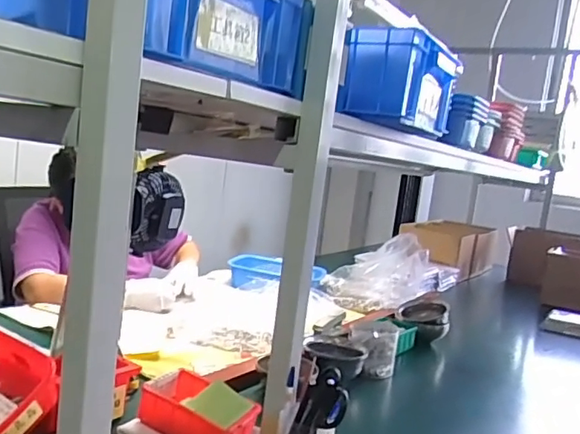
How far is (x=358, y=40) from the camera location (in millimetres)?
764

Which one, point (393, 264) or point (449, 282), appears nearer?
point (393, 264)

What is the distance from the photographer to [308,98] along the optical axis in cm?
64.4

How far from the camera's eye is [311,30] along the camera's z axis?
0.63 meters

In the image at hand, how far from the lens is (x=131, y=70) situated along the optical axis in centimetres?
40.4

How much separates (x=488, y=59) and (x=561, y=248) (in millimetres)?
723

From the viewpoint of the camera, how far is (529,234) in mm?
1971

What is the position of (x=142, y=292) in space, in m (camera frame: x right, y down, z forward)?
(-0.326, 0.167, 1.231)

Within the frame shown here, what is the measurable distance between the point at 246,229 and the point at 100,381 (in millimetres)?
2059

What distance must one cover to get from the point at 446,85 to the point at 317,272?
2.737ft

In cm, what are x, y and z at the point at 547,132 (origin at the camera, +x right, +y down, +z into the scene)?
(94.5, -31.0, 204.5)

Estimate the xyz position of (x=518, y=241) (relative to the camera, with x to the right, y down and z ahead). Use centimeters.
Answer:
(83.5, 9.1, 203.6)

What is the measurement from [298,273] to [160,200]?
12.79 inches

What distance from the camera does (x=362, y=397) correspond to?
103.2cm

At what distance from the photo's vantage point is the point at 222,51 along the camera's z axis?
547 mm

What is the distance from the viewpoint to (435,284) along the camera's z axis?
1760 millimetres

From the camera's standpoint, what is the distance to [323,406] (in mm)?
629

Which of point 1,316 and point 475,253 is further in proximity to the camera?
point 475,253

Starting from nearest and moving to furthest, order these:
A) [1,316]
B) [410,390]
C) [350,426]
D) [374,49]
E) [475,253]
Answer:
[374,49] → [350,426] → [1,316] → [410,390] → [475,253]

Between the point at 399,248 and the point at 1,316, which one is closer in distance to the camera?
the point at 1,316

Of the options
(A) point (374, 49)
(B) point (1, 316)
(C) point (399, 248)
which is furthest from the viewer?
(C) point (399, 248)

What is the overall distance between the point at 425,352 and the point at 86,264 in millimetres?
1050

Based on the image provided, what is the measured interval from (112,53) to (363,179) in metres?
2.56
